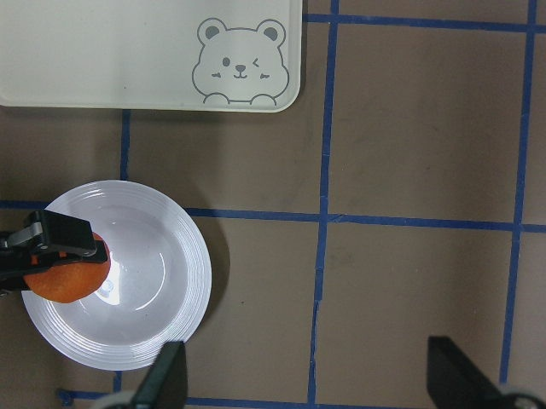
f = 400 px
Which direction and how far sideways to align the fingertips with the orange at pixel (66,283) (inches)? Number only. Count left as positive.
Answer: +8.0
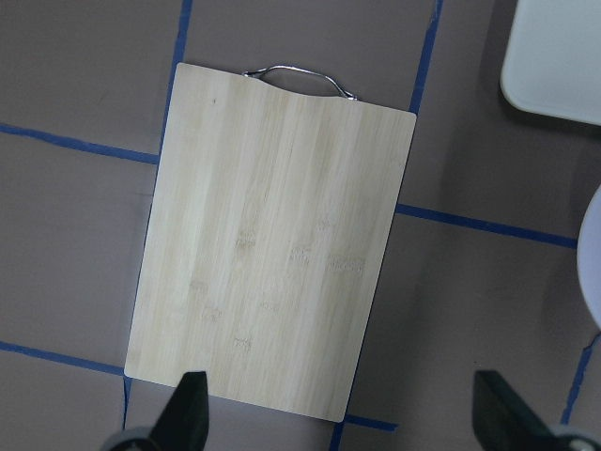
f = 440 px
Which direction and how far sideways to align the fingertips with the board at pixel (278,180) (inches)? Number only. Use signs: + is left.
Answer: +1.6
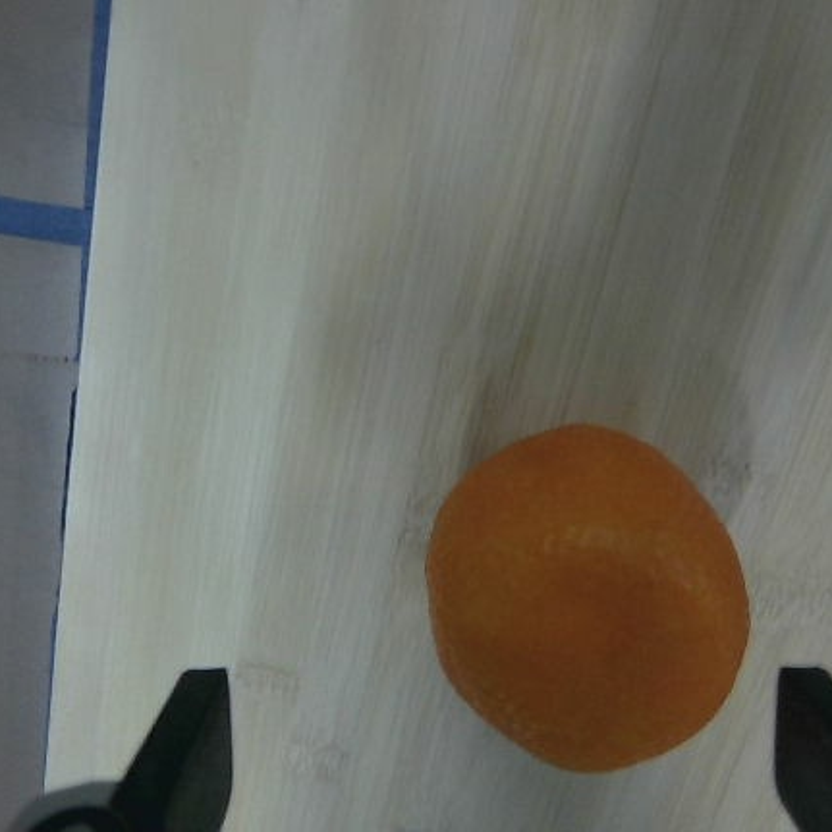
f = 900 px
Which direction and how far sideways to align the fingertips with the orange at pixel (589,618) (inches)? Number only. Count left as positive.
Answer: -0.8
